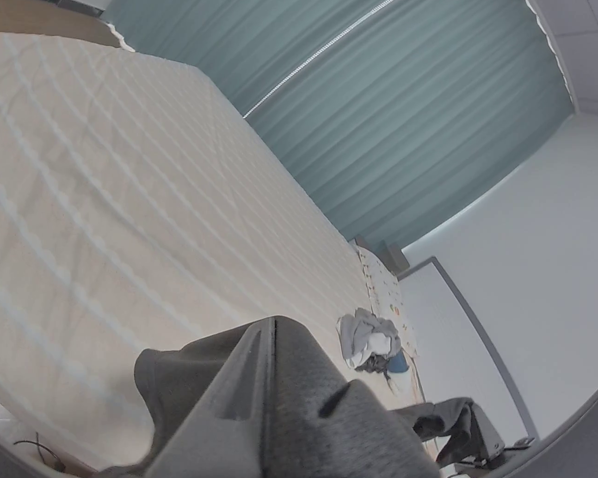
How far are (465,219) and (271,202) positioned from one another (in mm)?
1706

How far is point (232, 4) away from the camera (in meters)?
1.143

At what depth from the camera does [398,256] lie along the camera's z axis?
1.964m

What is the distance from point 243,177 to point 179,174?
1.080 feet

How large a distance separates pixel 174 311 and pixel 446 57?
2084 mm

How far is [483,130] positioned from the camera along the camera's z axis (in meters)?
1.517

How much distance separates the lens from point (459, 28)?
3.750 ft

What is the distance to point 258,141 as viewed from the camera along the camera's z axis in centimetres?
127.5

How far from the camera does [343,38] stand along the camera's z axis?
1265 millimetres

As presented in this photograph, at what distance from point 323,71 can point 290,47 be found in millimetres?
288

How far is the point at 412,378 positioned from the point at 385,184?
1.333 m

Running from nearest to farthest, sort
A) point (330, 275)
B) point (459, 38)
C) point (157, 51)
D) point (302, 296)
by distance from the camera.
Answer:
point (302, 296), point (330, 275), point (459, 38), point (157, 51)

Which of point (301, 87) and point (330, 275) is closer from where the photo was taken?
point (330, 275)

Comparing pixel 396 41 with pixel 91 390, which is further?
pixel 396 41

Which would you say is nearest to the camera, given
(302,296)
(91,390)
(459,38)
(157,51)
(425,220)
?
(91,390)

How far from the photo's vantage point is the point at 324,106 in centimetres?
151.9

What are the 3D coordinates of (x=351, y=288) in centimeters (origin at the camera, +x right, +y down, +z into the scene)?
(25.5, 24.3, 116.2)

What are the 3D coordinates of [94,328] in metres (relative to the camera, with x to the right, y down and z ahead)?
(-0.242, 0.119, 0.226)

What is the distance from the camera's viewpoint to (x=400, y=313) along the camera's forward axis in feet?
4.158

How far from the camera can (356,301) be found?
111.1cm

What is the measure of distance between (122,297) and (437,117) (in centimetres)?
201.1

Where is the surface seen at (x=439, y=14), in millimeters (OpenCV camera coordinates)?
(1051, -1509, 1107)

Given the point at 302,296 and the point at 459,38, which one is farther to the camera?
the point at 459,38
